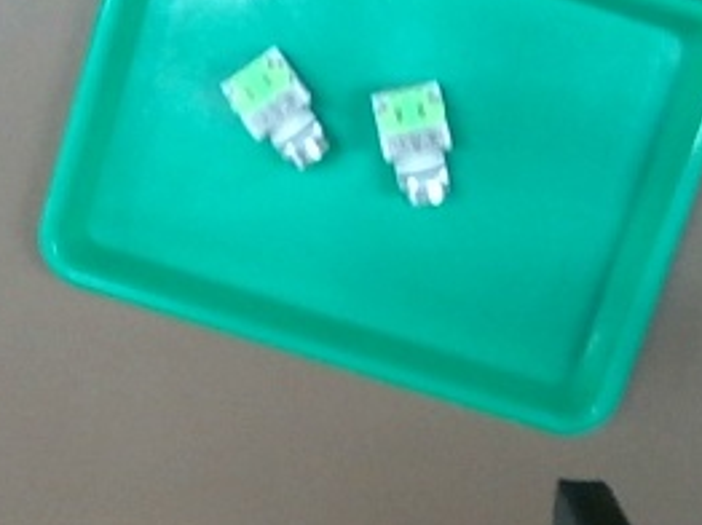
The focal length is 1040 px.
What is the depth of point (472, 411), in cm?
61.0
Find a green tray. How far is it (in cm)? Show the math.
Location: (505, 301)
Edges: (90, 49), (679, 230)
Span in the image = sqrt((679 - 90)**2 + (230 - 49)**2) = 616 px
Actual span ~ 33.5 cm
Depth = focal length * actual span / span in the image = 1040 * 33.5 / 616 = 56.6 cm
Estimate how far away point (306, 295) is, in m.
0.604
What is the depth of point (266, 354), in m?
0.609
